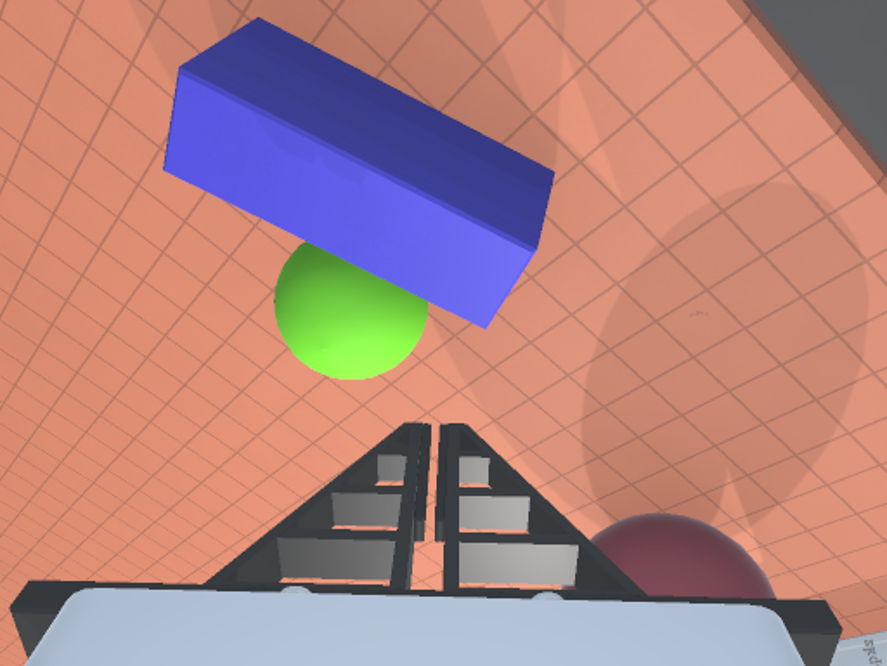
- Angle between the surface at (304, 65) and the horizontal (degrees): 90
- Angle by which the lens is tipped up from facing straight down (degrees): 41
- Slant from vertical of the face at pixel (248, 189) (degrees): 90
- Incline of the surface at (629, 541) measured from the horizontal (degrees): 77
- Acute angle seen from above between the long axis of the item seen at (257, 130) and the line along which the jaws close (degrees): 23
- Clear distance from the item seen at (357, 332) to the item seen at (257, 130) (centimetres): 0.5
